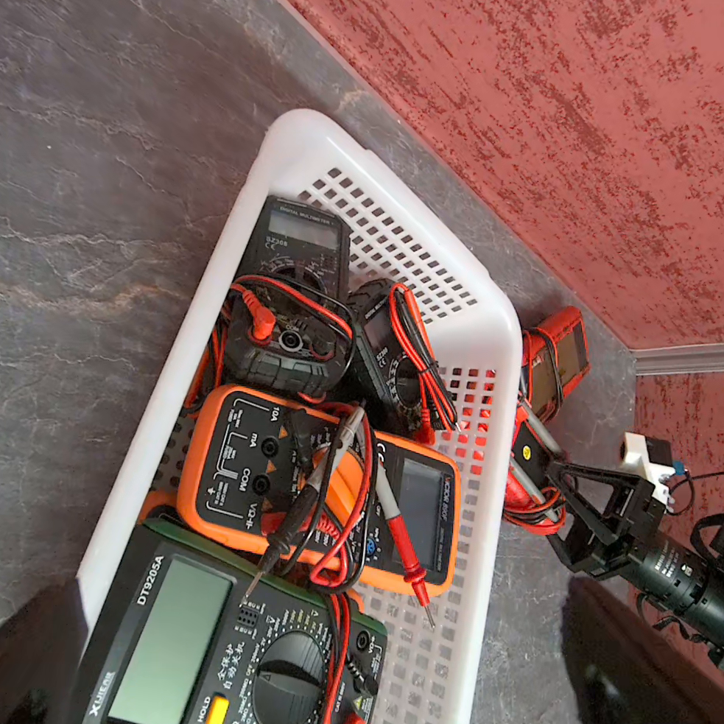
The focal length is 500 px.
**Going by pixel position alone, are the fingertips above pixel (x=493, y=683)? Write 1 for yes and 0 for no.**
1

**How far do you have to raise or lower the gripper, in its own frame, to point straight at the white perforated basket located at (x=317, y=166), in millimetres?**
up: 30 mm

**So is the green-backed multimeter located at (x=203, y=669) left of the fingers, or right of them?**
left

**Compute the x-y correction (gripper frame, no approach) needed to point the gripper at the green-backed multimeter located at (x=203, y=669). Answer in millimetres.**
left: 54 mm, down: 152 mm

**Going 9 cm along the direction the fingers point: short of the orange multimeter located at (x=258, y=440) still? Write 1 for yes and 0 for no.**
1

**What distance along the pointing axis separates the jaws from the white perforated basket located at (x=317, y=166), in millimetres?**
about 253 mm

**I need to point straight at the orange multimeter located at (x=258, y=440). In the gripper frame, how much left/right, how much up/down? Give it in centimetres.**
left: 3.3 cm, down: 8.7 cm

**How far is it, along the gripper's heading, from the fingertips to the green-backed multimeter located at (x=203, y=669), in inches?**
about 3.0 in

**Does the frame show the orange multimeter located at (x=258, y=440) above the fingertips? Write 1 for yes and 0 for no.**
1

